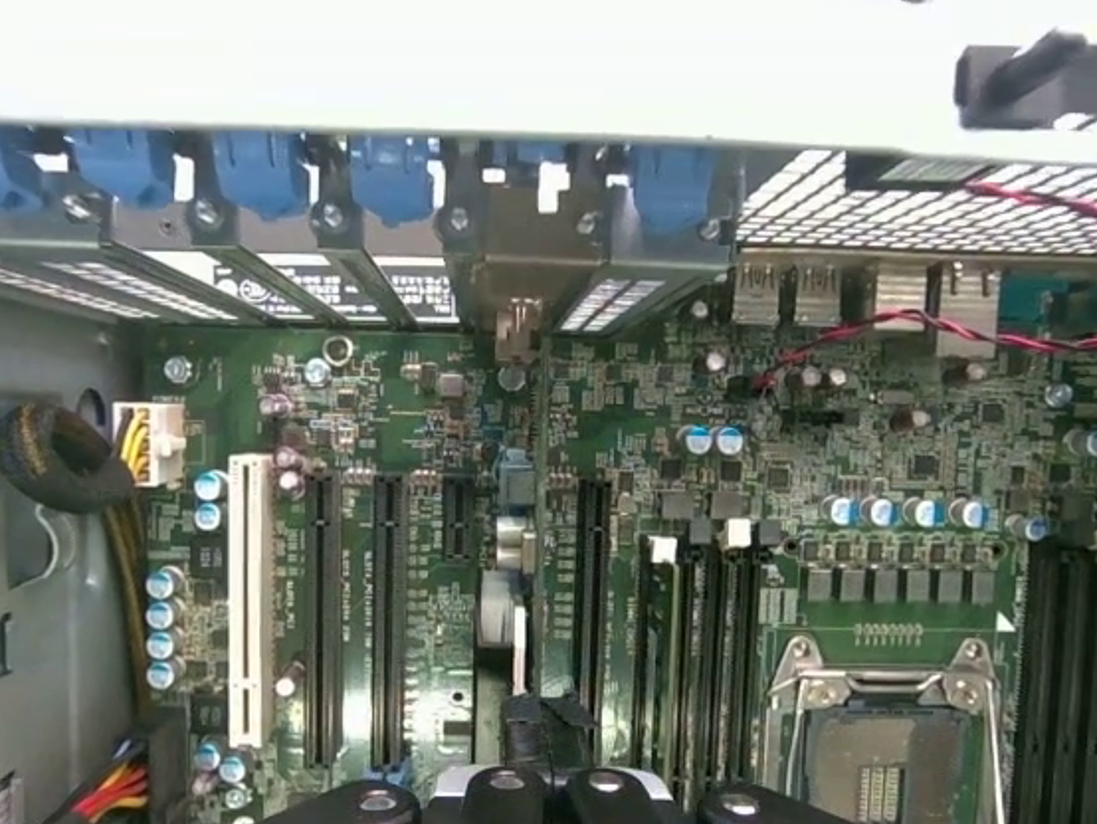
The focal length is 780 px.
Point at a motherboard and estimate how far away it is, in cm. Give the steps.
Pixel: (755, 557)
Endpoints: (150, 553), (1028, 592)
Size in pixels = √((1028 - 150)² + (592 - 553)²) = 879 px
Actual size ≈ 27.5 cm
Depth = focal length · actual size / size in pixels = 780 · 27.5 / 879 = 24.4 cm
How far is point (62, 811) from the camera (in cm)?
19.4
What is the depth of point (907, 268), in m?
0.21
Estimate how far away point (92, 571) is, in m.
0.22
